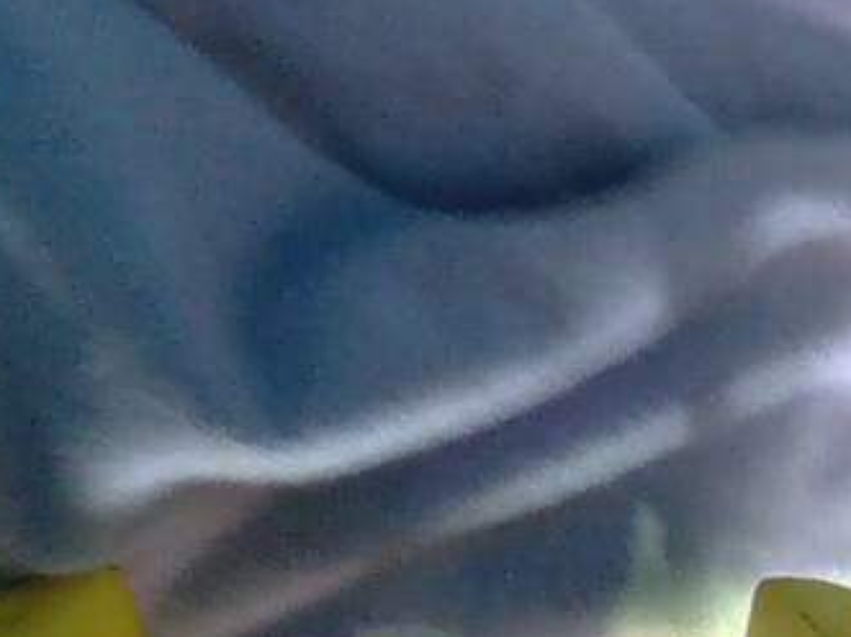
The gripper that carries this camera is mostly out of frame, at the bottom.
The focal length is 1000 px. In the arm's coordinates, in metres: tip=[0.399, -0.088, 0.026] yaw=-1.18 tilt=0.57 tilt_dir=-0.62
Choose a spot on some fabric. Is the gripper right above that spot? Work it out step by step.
Fabric: pixel (464, 276)
Going straight down, the gripper lands at: (397, 590)
Error right in the picture ≈ 0.007 m
Error up in the picture ≈ 0.032 m
Picture right, in the arm's axes = (cos(yaw), sin(yaw)) = (cos(-1.18), sin(-1.18)) = (0.381, -0.925)
Picture up, in the arm's axes = (-sin(yaw), cos(yaw)) = (0.925, 0.381)
Move = error right · picture right + error up · picture up = 0.007 · (0.381, -0.925) + 0.032 · (0.925, 0.381) = (0.032, 0.006) m
Target = tip + move = (0.399, -0.088) + (0.032, 0.006) = (0.431, -0.082) m
Distance to move = √(0.032² + 0.006²) = 0.033 m
Lined up (within 0.02 m)? 0.033 ≥ 0.02, so no
